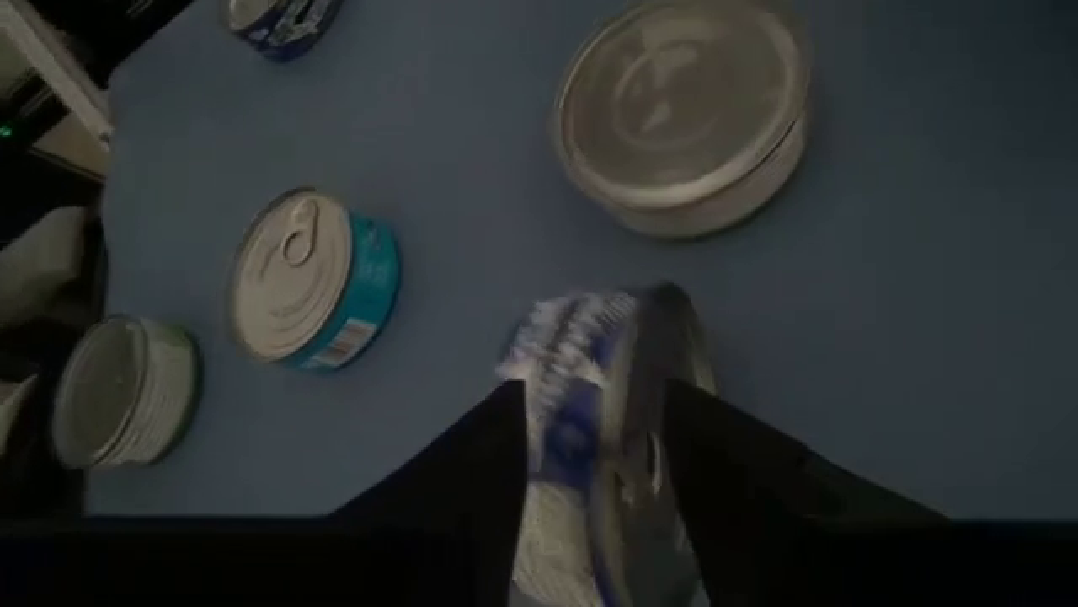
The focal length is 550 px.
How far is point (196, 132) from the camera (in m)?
0.396
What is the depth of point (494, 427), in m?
0.081
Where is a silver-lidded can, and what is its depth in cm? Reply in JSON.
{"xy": [679, 112], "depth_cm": 18.0}
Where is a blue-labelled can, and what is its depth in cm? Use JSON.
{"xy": [315, 272], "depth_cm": 24.7}
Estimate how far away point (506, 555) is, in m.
0.079
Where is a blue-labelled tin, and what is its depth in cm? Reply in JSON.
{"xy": [282, 26], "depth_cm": 33.7}
